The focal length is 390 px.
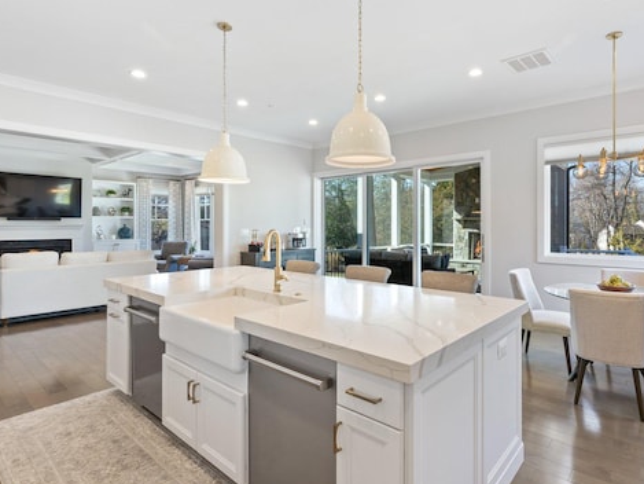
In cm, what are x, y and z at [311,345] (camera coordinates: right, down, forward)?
(-3, 39, 149)

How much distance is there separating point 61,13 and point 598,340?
4446 millimetres

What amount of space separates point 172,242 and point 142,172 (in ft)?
7.03

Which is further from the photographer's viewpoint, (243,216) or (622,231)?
(243,216)

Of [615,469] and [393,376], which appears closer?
[393,376]

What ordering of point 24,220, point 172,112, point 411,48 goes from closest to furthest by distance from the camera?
1. point 411,48
2. point 172,112
3. point 24,220

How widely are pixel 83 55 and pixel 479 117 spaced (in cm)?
442

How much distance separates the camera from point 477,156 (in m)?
4.97

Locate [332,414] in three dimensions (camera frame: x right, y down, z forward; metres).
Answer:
(0.05, 0.63, 1.46)

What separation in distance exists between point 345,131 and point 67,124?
398cm

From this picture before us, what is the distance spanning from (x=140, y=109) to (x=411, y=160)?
3.74m

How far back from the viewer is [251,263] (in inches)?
238

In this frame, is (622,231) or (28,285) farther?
(28,285)

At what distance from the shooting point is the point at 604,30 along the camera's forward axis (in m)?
2.73

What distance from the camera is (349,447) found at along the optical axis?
1.39 m

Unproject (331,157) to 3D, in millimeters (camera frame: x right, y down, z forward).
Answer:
(67, -504, 2285)

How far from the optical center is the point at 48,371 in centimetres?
373

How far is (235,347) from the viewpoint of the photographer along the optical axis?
181cm

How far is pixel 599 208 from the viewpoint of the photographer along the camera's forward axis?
4.28 m

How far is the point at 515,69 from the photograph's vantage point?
3518 mm

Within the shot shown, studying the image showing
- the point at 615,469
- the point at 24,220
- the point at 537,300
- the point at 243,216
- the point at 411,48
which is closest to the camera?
the point at 615,469

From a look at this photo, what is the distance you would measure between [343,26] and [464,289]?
2.18 metres

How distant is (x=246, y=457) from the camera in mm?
1864
